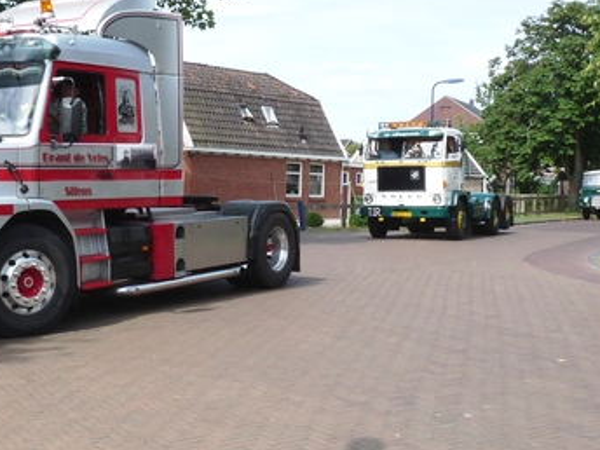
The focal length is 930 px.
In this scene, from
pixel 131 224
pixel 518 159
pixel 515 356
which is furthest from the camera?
pixel 518 159

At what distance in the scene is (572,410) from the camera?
6902 mm

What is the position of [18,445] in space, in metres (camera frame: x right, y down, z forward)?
(-1.69, 1.33, 5.54)

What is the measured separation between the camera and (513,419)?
659cm

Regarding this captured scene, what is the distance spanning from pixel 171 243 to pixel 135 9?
2805 millimetres

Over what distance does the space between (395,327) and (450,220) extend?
15139 millimetres

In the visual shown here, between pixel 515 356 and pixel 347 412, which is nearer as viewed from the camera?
pixel 347 412

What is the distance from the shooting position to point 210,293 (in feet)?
42.3

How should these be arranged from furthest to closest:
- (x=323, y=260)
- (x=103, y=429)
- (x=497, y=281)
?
(x=323, y=260)
(x=497, y=281)
(x=103, y=429)

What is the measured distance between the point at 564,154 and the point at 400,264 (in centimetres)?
3540

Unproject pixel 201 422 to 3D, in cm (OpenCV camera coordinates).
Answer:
(-65, 130, 615)

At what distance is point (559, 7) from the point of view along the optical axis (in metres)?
52.4

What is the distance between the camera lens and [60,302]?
9.25 m

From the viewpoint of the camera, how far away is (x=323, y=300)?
40.3 ft

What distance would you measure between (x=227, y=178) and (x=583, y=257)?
1770 cm

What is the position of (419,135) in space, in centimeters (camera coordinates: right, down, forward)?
(310, -236, 2474)

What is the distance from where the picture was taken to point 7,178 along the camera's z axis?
28.8 ft

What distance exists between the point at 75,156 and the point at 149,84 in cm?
150

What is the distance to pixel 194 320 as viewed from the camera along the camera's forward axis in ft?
34.4

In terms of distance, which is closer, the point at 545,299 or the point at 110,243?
the point at 110,243

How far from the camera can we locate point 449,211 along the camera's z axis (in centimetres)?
2483

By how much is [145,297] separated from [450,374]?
5.67 metres

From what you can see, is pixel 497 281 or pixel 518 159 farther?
pixel 518 159
